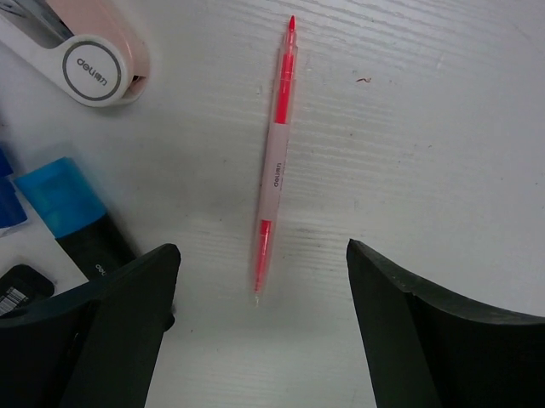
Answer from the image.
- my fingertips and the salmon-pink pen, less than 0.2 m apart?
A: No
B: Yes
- B
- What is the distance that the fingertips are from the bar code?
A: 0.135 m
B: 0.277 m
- A
